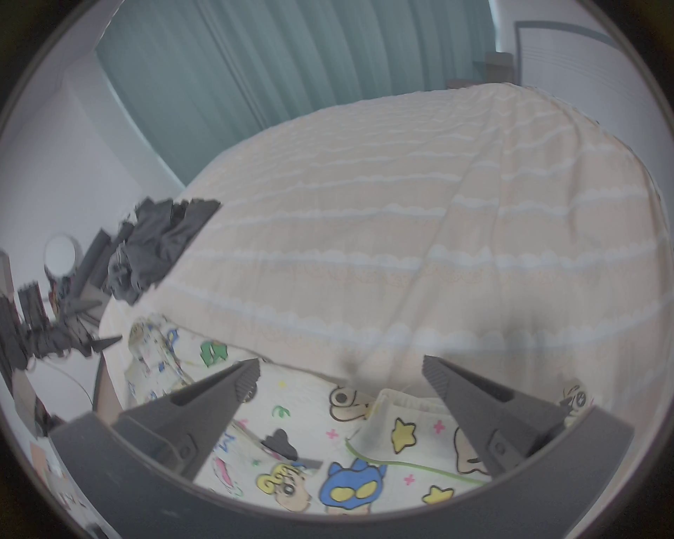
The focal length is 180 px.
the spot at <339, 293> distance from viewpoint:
7 inches
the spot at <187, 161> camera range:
60 inches
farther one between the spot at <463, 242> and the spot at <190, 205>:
the spot at <190, 205>
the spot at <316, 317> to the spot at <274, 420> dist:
4 inches
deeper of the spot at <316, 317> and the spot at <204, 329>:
the spot at <204, 329>
